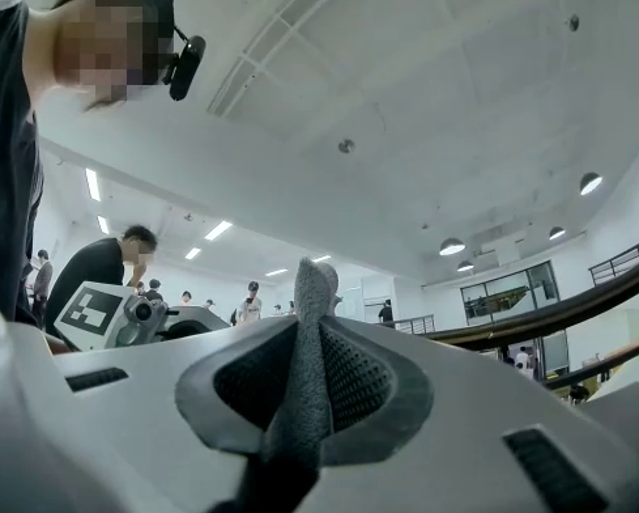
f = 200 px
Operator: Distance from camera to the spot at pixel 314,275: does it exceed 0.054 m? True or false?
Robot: True.
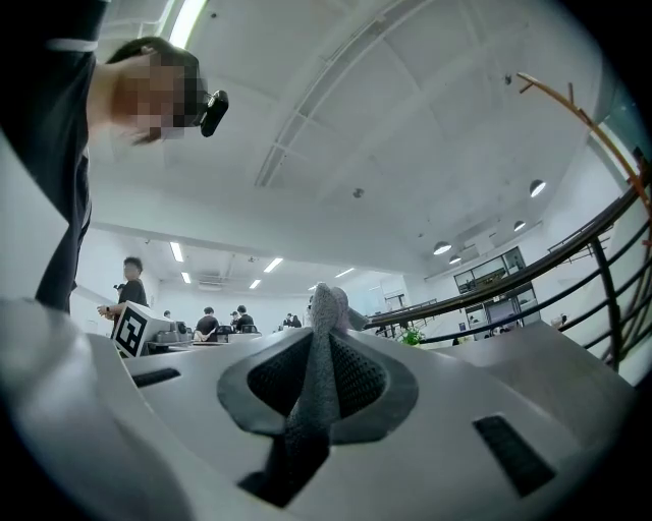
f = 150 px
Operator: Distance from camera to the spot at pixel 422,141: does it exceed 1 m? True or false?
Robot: True.
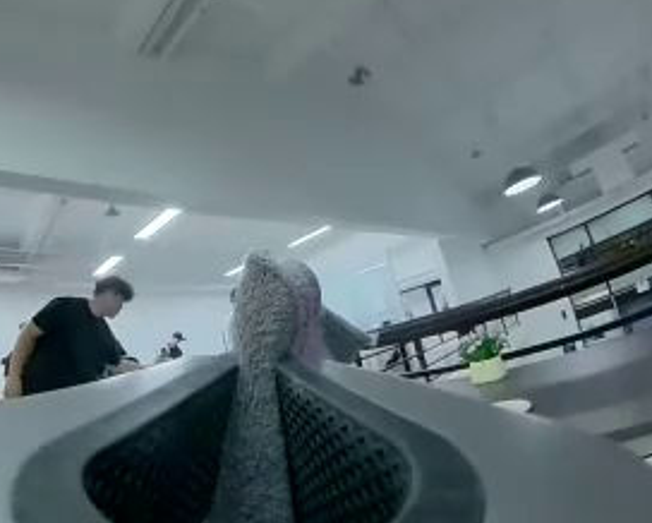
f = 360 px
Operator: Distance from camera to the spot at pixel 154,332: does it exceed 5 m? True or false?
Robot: True.
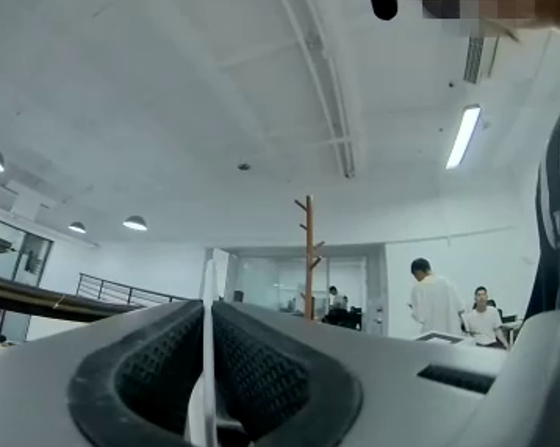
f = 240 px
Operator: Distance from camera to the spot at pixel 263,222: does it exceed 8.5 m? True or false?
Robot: False.
